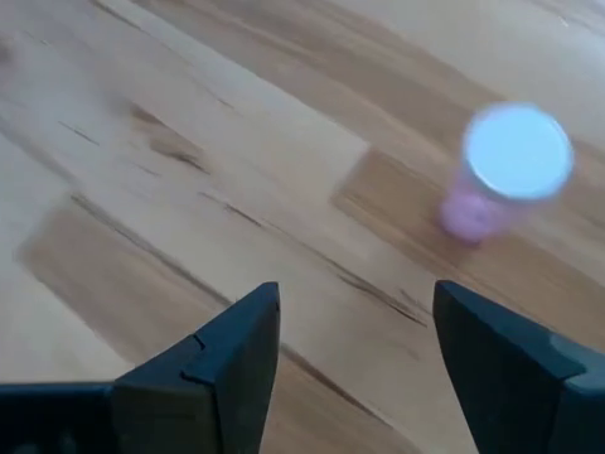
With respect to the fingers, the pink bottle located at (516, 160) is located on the right.
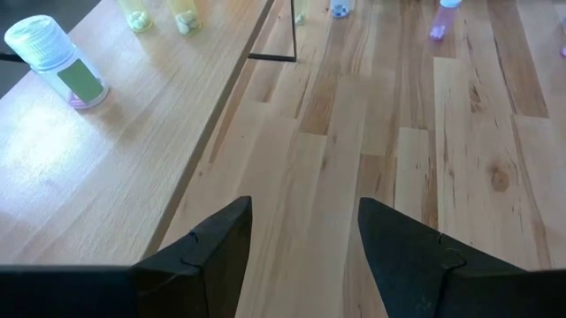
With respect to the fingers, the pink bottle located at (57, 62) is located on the left.
